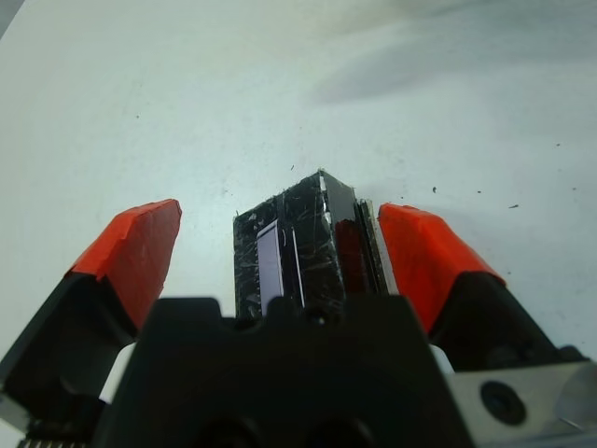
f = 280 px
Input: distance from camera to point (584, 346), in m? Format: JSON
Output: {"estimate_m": 0.094}
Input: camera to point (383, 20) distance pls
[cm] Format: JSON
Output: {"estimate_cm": 17.3}
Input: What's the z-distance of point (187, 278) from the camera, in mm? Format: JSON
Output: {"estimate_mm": 153}
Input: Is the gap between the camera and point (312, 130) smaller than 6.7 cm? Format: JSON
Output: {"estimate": false}
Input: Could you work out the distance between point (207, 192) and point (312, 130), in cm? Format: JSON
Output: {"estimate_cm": 7.2}
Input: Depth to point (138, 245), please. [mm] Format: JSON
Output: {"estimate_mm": 89}
